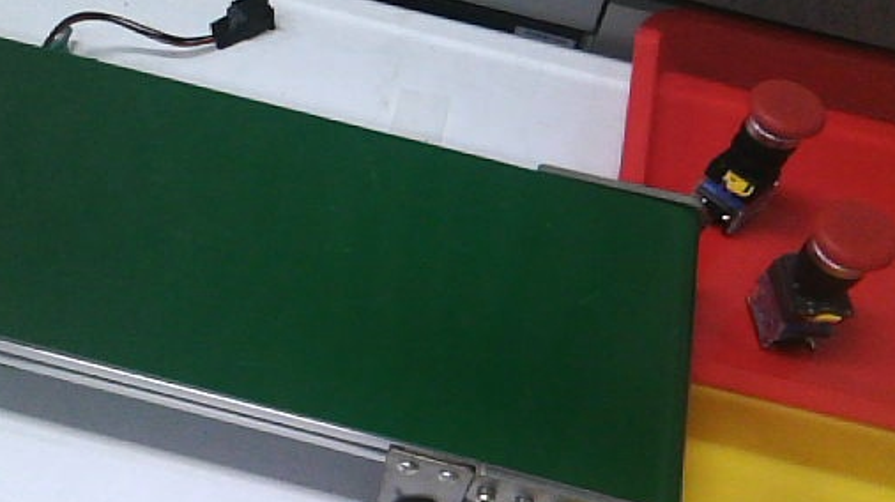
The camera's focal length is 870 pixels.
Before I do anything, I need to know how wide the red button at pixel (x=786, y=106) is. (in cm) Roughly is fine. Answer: Maybe 4 centimetres.
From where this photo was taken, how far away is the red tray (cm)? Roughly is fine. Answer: Depth: 53 centimetres.
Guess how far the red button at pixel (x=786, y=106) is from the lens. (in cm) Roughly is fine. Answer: Estimated at 42 centimetres.
